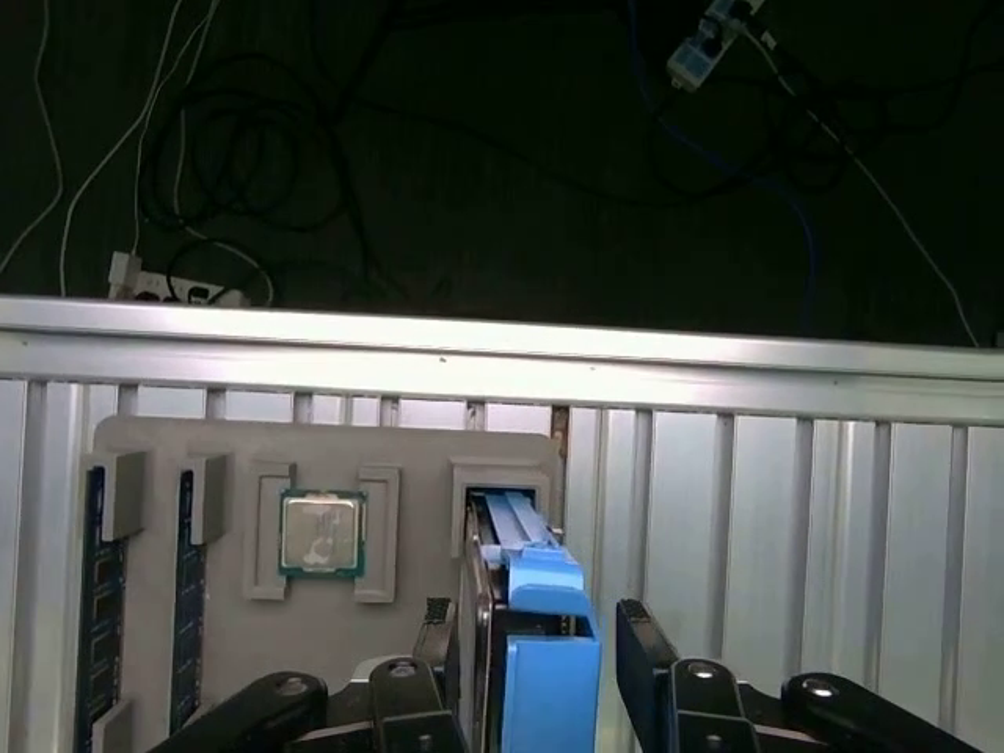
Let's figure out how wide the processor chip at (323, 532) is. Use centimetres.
3.6 cm.
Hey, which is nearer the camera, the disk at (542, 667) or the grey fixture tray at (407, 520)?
The disk.
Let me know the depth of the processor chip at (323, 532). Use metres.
0.266 m.
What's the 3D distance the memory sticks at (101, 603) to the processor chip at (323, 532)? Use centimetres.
9.5 cm.
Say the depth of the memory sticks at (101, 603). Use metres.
0.256 m.
